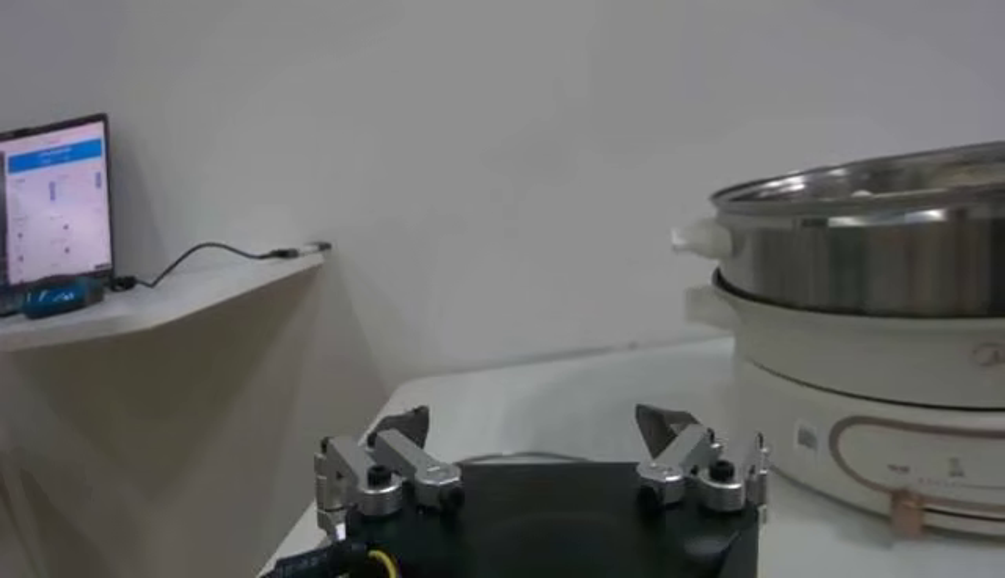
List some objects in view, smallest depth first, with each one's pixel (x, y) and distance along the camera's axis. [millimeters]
white electric cooker: [862, 302], 309 mm
blue handheld tool: [51, 297], 508 mm
black cable: [121, 283], 662 mm

